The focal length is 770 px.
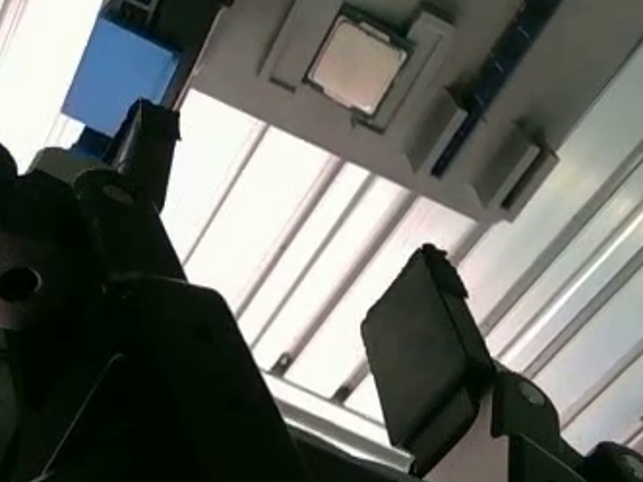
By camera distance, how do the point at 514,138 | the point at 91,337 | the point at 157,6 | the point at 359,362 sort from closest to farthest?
the point at 91,337 < the point at 157,6 < the point at 514,138 < the point at 359,362

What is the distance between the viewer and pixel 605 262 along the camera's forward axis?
401 millimetres

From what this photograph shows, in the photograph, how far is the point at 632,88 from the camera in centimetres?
35.6

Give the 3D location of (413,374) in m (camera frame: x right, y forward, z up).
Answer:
(0.016, 0.137, -0.023)

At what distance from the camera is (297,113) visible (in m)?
0.344

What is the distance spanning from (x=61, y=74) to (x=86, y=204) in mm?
260

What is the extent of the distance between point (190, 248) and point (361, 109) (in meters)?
0.115

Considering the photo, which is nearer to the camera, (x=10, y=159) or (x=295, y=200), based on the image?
(x=10, y=159)

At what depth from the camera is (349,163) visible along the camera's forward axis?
36.8 cm

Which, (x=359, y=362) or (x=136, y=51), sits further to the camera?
(x=359, y=362)

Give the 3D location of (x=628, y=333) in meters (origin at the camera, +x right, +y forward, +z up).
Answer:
(0.162, 0.425, -0.050)

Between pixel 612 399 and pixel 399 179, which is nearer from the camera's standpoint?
pixel 399 179

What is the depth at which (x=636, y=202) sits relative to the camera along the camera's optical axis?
0.385 m

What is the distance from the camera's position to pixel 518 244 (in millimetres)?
395

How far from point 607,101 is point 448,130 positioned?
0.267ft

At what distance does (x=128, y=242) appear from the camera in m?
0.100

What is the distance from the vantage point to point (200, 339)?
8.5cm

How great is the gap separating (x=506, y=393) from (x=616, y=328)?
1.088ft

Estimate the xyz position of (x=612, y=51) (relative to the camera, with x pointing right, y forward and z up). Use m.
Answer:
(0.122, 0.341, 0.080)

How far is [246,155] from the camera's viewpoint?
363mm

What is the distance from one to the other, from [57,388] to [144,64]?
0.101 metres

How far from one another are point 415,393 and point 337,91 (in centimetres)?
21.9

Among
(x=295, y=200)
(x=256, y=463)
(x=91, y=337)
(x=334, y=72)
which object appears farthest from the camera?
(x=295, y=200)
